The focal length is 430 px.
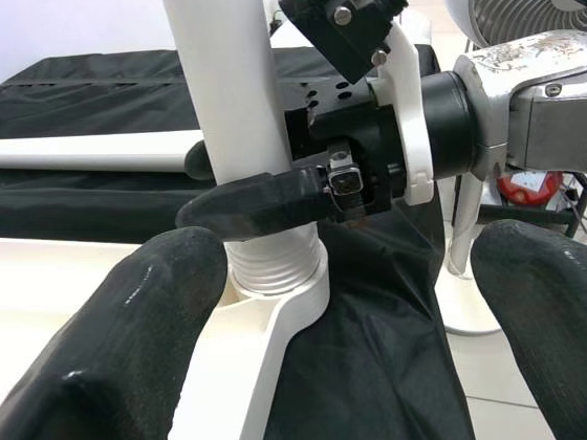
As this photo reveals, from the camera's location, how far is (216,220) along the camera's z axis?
0.615 feet

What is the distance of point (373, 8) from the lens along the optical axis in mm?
142

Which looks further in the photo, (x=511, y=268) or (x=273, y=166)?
(x=273, y=166)

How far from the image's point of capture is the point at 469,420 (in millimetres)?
220

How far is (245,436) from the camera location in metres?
0.195

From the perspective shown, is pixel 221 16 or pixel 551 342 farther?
pixel 221 16

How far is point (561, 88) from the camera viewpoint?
0.163 m

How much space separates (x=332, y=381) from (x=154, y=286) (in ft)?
0.612

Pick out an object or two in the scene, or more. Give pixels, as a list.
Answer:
- fan (498,5)

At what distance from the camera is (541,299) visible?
0.242ft

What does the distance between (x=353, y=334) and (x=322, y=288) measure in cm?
3.4

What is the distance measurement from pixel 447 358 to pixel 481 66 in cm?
16.0

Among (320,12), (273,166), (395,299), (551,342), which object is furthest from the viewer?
(395,299)

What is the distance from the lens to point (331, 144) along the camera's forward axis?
7.12 inches

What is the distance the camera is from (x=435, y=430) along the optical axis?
21.4cm

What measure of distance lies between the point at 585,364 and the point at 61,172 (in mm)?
456

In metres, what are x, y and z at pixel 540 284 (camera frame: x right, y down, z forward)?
(0.045, 0.012, 0.074)

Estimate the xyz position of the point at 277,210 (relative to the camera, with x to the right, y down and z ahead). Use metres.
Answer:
(-0.007, -0.004, 0.177)
